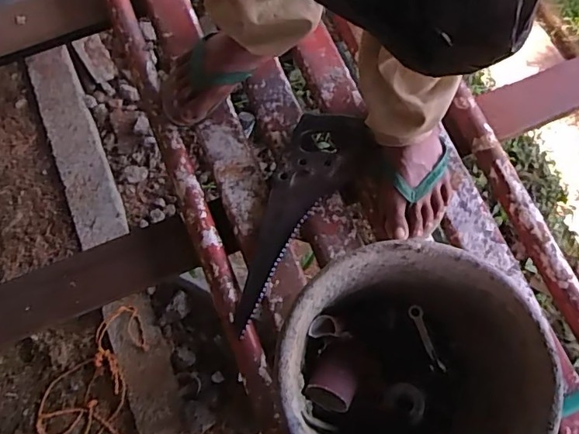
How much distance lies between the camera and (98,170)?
6.093ft

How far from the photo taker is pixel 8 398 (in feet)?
5.405

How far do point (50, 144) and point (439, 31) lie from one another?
1.876 meters

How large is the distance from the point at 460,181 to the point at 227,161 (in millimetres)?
365

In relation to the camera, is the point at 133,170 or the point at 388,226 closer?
the point at 388,226

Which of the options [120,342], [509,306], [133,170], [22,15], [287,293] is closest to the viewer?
[509,306]

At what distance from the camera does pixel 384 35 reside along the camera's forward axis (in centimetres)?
36.9

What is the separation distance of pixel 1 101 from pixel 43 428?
123.1 cm

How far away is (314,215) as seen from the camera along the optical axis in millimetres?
770

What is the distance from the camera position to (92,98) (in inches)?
78.59

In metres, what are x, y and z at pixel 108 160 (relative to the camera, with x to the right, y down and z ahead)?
(-0.681, -0.211, 1.902)

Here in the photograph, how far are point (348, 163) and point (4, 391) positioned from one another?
4.868 feet

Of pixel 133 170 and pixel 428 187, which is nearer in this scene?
pixel 428 187

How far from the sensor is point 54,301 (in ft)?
2.574

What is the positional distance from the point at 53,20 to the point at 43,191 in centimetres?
107.2

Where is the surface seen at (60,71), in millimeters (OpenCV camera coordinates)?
(-909, -579, 2013)

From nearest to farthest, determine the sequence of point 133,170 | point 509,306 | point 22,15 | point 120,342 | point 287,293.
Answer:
point 509,306
point 287,293
point 22,15
point 120,342
point 133,170

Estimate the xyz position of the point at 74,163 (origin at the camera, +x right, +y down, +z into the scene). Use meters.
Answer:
(-0.789, -0.195, 1.860)

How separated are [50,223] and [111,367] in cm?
57.9

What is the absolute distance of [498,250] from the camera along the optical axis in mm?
755

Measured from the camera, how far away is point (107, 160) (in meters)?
1.901

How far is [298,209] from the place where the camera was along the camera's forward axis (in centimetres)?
76.2

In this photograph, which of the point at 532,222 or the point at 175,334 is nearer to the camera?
the point at 532,222
